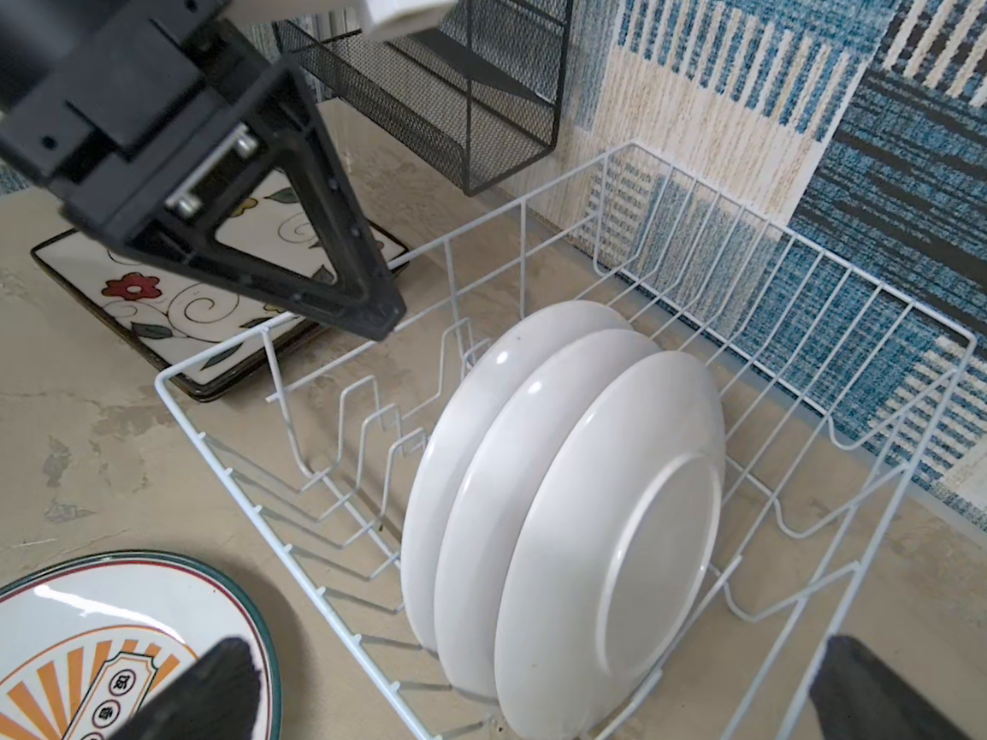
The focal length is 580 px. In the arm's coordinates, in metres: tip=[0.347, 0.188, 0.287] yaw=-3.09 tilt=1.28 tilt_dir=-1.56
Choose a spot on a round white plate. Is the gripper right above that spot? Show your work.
Round white plate: at (533, 425)
Spot straight below the gripper: below the image
Error right in the image ≈ 0.013 m
Error up in the image ≈ 0.124 m
Image right, in the arm's axes = (cos(yaw), sin(yaw)) = (cos(-3.09), sin(-3.09)) = (-0.999, -0.052)
Image up, in the arm's axes = (-sin(yaw), cos(yaw)) = (0.052, -0.999)
Move = error right · image right + error up · image up = 0.013 · (-0.999, -0.052) + 0.124 · (0.052, -0.999) = (-0.007, -0.125) m
Goal = tip + move = (0.347, 0.188) + (-0.007, -0.125) = (0.340, 0.063) m
Length of the move = √((-0.007)² + (-0.125)²) = 0.125 m
Lined up (within 0.02 m)? 0.125 ≥ 0.02, so no
